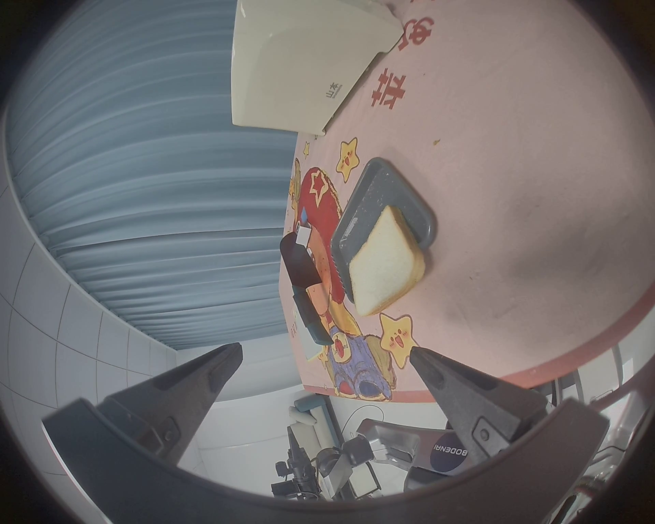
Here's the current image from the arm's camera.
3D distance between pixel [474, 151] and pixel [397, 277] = 0.111 metres
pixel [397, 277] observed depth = 0.140 metres
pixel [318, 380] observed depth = 0.482 metres
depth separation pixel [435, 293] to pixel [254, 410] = 2.392 metres
